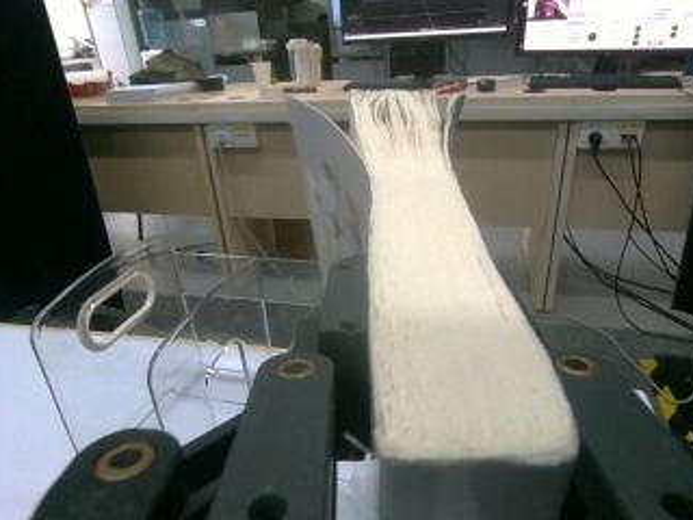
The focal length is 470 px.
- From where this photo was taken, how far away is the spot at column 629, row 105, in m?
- 1.261 m.
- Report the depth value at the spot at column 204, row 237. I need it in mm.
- 2383 mm.
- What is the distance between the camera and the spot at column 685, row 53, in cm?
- 144.0 cm.
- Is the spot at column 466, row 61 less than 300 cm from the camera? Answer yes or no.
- Yes.
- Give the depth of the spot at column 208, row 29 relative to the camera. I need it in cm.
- 461.8 cm.
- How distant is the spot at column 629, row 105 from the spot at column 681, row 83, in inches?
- 10.5 in.
